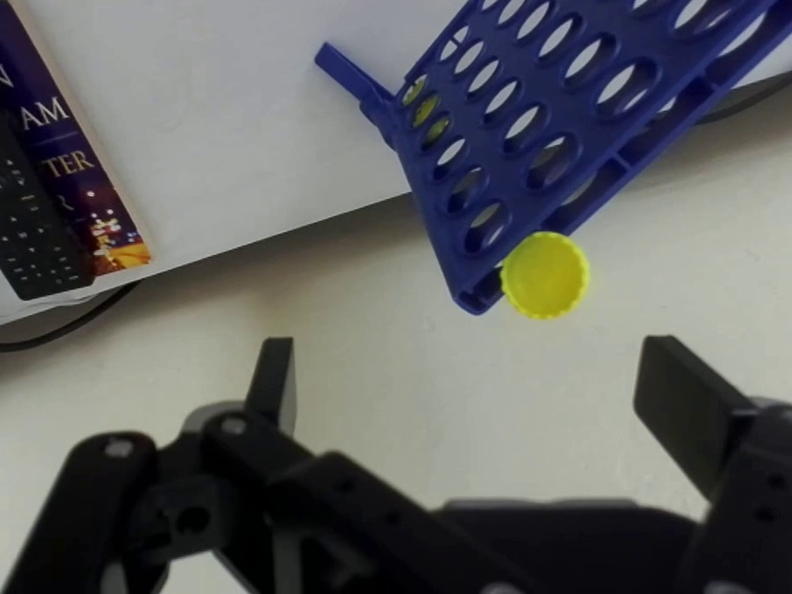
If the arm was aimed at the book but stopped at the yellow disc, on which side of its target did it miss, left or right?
Right
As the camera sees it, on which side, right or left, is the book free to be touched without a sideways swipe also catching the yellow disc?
Left
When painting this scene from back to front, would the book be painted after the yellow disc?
No
